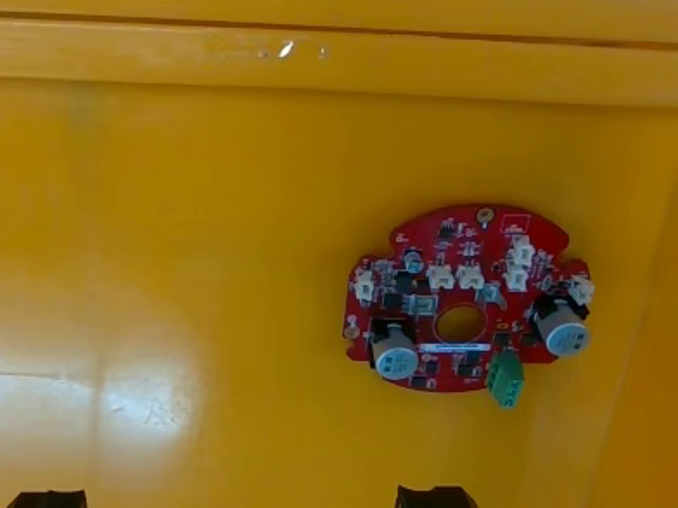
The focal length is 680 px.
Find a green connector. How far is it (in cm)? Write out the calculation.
Location: (505, 377)
Endpoints: (501, 404), (509, 350)
Apparent size = sqrt((509 - 501)**2 + (404 - 350)**2) = 55 px
Physical size ~ 2.2 cm
Depth = focal length * physical size / apparent size = 680 * 2.2 / 55 = 27.2 cm
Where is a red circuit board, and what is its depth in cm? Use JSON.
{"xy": [474, 244], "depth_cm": 24.6}
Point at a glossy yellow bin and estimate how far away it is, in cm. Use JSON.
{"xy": [134, 37], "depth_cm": 17.3}
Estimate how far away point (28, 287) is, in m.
0.268
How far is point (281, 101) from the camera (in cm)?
24.1
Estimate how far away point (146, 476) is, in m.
0.303
